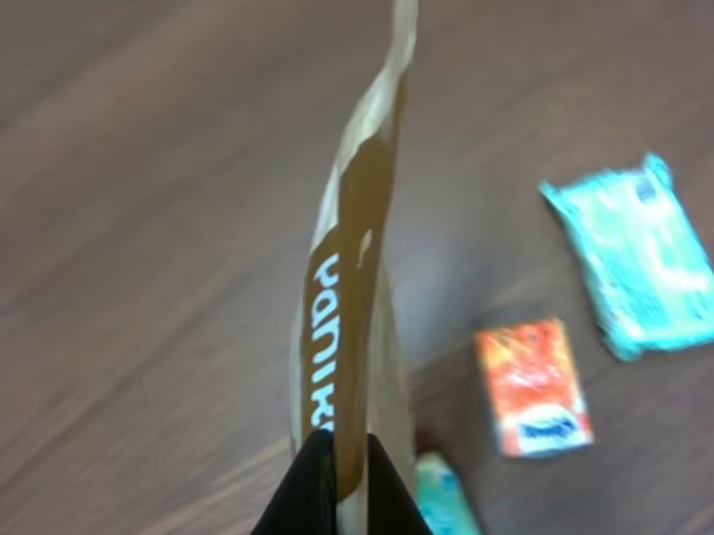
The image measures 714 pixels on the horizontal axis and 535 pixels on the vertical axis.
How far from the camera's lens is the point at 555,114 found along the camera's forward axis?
0.39 m

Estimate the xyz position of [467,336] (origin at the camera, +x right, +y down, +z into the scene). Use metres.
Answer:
(0.073, 0.046, 0.364)

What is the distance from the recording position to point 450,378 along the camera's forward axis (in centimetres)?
35.8

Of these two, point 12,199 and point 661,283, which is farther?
point 12,199

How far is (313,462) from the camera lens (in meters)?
0.08

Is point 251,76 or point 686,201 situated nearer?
point 686,201

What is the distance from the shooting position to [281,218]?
1.343ft

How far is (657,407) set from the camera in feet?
1.09

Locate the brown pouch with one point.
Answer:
(358,298)

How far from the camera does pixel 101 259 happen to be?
429 mm

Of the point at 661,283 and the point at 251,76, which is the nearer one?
the point at 661,283

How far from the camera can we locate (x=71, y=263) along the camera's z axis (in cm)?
43.3

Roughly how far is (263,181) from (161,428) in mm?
197

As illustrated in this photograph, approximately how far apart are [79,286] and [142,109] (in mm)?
158

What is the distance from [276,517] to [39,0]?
60.9 cm

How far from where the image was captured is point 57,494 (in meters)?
0.39

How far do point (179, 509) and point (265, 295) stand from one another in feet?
0.51

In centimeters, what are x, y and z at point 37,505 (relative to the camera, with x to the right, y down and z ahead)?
(-23.0, 17.2, 38.7)
